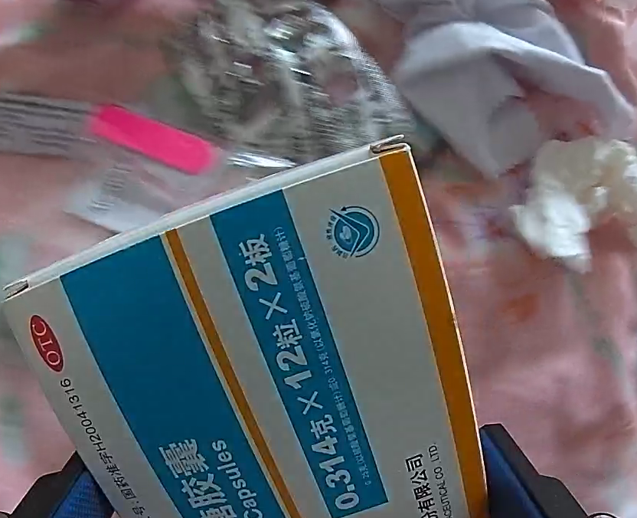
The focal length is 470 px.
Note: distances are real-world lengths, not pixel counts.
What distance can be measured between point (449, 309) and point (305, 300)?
2.6 cm

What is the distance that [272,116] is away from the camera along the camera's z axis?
0.192 metres

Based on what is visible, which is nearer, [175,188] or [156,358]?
[156,358]

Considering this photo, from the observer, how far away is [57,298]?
7.7 cm

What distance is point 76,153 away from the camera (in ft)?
0.620

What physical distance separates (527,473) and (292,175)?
0.075 m

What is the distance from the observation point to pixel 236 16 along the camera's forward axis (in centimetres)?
19.2

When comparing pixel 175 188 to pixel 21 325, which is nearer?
pixel 21 325

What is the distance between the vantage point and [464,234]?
20.1 cm

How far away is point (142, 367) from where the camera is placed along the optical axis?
0.263ft

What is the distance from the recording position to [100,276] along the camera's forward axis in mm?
76

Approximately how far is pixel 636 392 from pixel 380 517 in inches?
7.61

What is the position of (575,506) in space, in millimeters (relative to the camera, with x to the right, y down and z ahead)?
(50, 46, 71)

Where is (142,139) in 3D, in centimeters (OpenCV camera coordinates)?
(-7.6, -5.3, 19.1)

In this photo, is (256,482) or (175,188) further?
(175,188)

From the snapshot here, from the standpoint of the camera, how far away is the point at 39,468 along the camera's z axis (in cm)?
17.4

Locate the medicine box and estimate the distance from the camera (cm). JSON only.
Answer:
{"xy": [266, 400], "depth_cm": 8.3}

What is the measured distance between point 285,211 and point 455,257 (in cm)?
13.9
